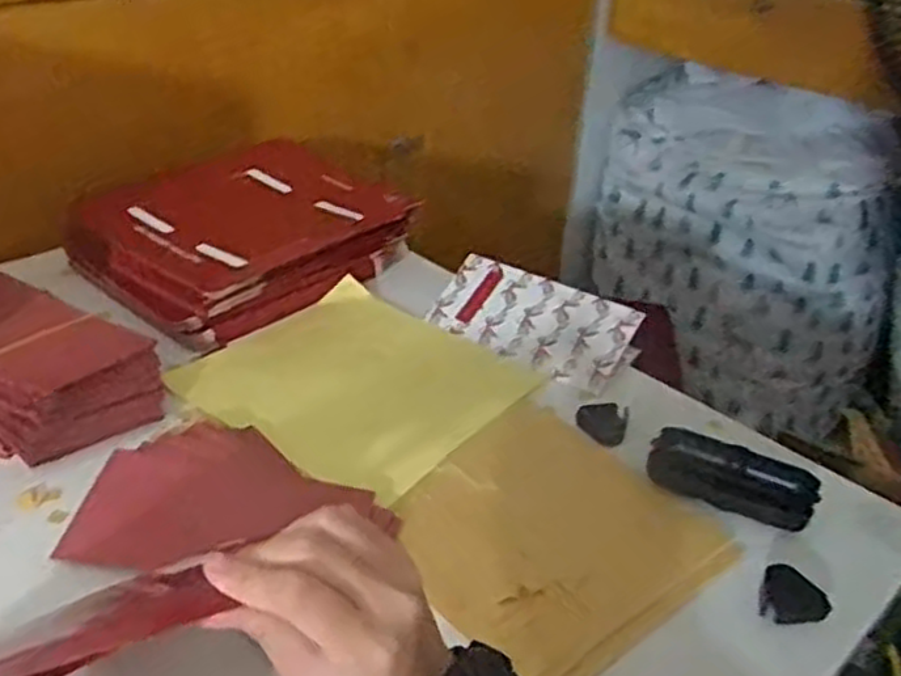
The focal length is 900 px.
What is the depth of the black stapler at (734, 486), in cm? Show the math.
Opposite edges: (651, 448), (814, 507)
Actual size ≈ 12.0 cm
Apparent size = √((814 − 651)² + (507 − 448)²) = 173 px
Distance = focal length × actual size / apparent size = 900 × 12.0 / 173 = 62.4 cm
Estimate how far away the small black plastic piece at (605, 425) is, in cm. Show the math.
Opposite edges: (575, 421), (628, 421)
Actual size ≈ 4.1 cm
Apparent size = 628 − 575 = 53 px
Distance = focal length × actual size / apparent size = 900 × 4.1 / 53 = 69.6 cm
